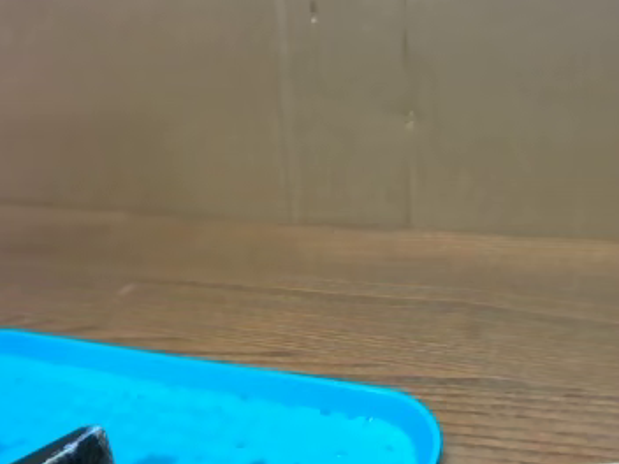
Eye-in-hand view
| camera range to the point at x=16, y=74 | 31 inches |
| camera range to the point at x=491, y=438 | 13 inches |
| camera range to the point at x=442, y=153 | 24 inches |
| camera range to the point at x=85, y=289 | 23 inches |
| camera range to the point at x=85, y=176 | 32 inches |
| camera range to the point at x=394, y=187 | 25 inches |
